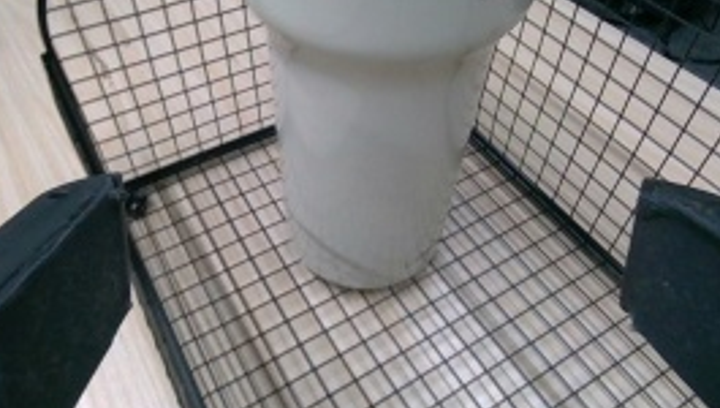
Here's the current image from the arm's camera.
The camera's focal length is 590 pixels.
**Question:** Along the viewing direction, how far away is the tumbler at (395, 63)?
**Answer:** 16.7 cm.

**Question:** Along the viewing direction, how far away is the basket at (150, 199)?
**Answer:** 31.7 cm.

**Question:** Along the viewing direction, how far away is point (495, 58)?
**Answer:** 41.3 cm.

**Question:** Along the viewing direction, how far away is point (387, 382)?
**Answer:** 26.2 cm.

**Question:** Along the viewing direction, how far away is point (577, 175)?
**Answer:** 34.6 cm.

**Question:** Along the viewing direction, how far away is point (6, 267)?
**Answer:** 6.4 cm.

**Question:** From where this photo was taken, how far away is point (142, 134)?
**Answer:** 34.8 cm.

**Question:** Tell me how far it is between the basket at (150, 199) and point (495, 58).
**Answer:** 25.1 cm.

